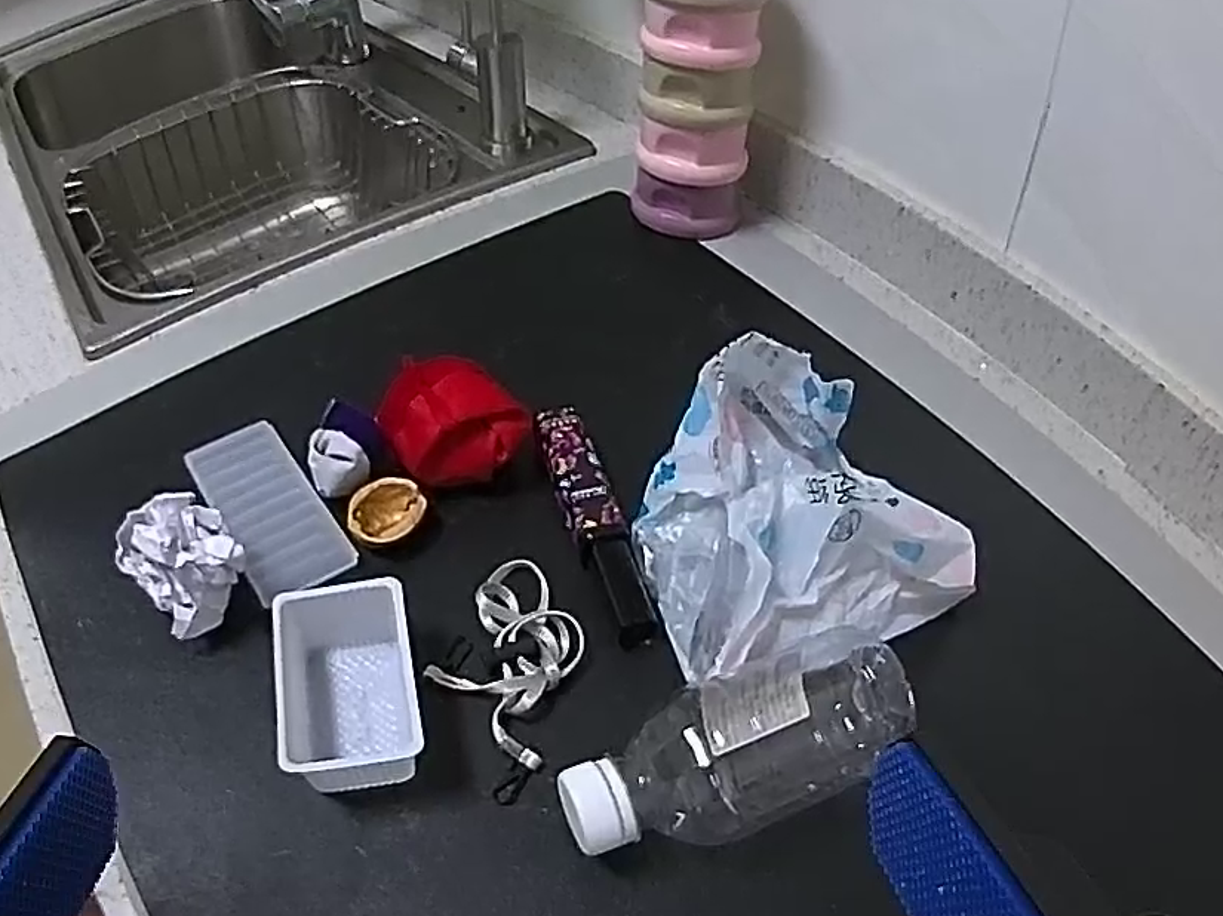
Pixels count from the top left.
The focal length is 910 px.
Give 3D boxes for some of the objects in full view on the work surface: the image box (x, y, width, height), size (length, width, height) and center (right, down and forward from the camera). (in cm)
1. white plastic container: [271, 577, 153, 216]; [9.0, 5.5, 3.7]; [-10.3, 9.2, 33.8] cm
2. crumpled white paper: [114, 492, 132, 148]; [5.9, 4.5, 4.9]; [-18.5, 4.8, 36.7] cm
3. red cloth: [375, 357, 156, 132]; [5.7, 5.6, 5.0]; [-7.4, -1.1, 42.8] cm

